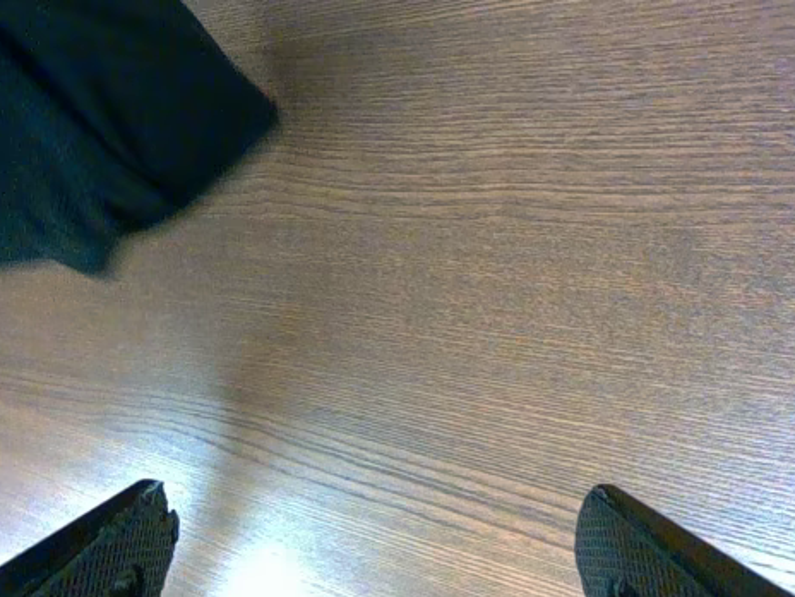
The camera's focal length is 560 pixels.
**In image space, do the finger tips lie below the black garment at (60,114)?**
yes

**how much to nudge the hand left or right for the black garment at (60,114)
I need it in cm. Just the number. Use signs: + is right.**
-12.5

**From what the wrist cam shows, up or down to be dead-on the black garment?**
up

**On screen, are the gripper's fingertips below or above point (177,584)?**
above

